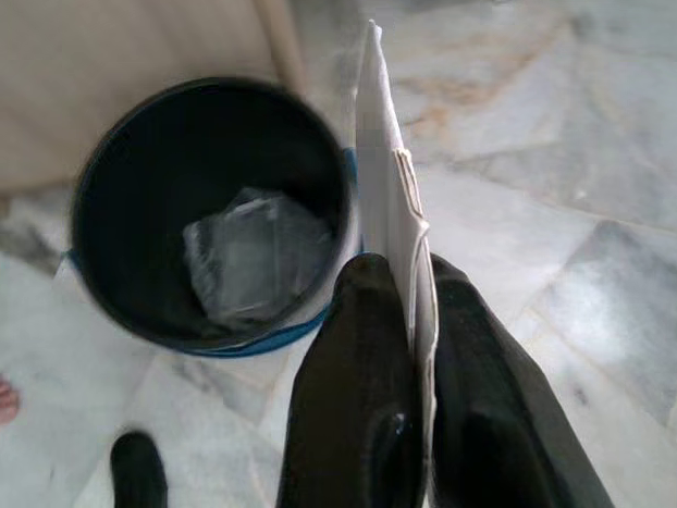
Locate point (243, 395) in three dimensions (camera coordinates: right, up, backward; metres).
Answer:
(-0.145, -0.216, -0.668)

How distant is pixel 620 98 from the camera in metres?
0.767

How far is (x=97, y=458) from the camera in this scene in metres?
0.661

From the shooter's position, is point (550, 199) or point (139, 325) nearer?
point (139, 325)

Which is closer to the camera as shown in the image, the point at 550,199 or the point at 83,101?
the point at 83,101

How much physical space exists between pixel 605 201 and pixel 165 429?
0.777m

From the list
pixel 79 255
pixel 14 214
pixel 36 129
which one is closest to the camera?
pixel 79 255

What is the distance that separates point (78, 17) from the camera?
0.400 metres

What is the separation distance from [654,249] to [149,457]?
832 millimetres

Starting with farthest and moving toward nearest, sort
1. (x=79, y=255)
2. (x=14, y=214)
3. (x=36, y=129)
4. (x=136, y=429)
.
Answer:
(x=14, y=214), (x=136, y=429), (x=36, y=129), (x=79, y=255)

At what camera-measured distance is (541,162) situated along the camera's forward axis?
28.56 inches

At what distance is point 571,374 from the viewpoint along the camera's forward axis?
2.117 ft

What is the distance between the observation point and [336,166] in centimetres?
46.8

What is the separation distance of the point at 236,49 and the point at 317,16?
453 mm

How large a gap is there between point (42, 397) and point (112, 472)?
16.9cm

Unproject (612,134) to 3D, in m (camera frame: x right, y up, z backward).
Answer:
(0.468, 0.205, -0.739)

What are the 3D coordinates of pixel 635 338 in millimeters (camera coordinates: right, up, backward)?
(443, -127, -651)

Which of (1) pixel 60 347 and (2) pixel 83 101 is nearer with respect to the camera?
(2) pixel 83 101

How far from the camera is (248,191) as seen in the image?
69.4 centimetres

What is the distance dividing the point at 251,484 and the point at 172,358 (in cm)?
22.4

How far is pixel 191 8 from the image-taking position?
409 millimetres

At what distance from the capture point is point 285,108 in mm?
485

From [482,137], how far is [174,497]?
74.5 cm
